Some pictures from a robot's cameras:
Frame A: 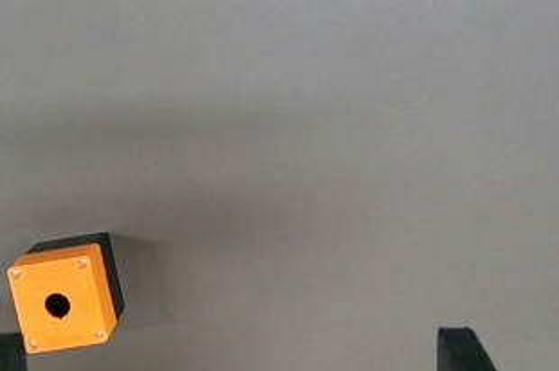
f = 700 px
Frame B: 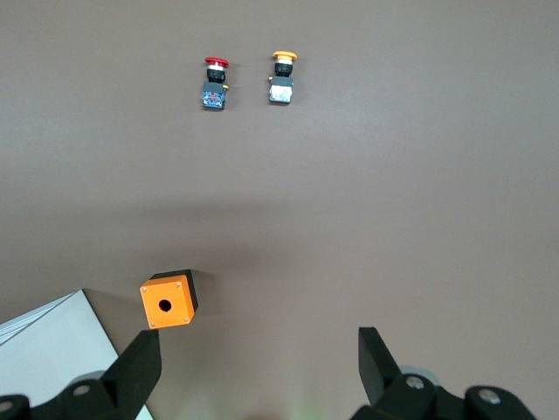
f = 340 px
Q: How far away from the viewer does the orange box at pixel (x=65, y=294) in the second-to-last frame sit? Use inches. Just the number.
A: 23.0
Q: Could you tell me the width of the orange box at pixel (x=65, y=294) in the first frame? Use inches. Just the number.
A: 3.4
